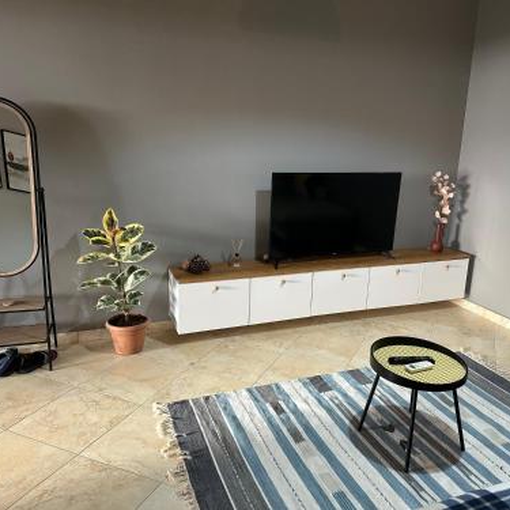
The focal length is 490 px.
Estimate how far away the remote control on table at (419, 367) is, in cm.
225.2
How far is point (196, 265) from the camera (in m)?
3.316
